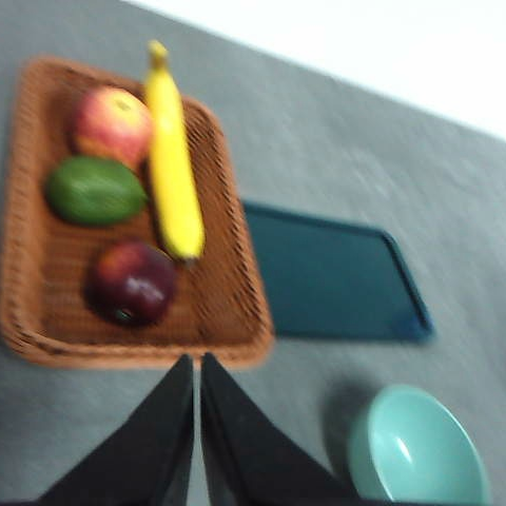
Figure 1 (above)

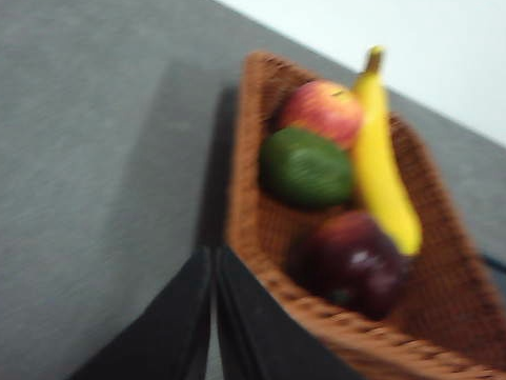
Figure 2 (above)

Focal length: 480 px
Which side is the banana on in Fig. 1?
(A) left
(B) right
A
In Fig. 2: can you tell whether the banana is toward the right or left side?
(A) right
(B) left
A
